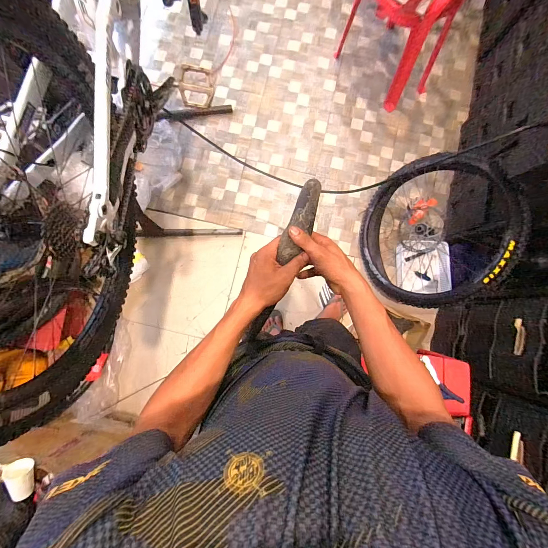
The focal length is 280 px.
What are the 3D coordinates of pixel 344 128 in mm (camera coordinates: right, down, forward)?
(401, -822, 1558)

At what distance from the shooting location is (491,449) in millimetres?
964

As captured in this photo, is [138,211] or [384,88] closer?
[138,211]

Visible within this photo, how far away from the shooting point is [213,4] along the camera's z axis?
64.08 inches

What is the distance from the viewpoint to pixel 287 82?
5.150ft

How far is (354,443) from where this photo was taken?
0.238 meters

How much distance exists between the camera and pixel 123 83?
0.659 meters

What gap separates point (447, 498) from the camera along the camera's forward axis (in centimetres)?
19.6

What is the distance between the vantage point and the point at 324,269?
1.438ft

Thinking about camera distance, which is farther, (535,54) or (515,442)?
(535,54)

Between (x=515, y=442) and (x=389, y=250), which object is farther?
(x=389, y=250)

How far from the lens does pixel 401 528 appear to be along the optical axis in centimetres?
17.2

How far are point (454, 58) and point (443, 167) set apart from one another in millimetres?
1032

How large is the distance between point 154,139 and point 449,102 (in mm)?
1668

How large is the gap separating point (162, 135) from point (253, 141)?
47.5cm

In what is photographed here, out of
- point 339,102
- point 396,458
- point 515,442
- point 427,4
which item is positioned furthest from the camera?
point 339,102

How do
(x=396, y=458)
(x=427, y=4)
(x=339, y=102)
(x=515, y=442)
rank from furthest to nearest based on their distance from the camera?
(x=339, y=102) > (x=427, y=4) > (x=515, y=442) > (x=396, y=458)

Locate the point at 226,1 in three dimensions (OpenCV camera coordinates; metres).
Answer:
(-0.283, -1.614, 1.630)

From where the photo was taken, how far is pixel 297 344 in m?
0.558

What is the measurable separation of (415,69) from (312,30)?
64.5cm

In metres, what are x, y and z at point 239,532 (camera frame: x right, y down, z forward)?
(-0.021, 0.157, 0.168)

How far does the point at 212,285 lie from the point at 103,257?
0.938m

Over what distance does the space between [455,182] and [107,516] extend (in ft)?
5.912
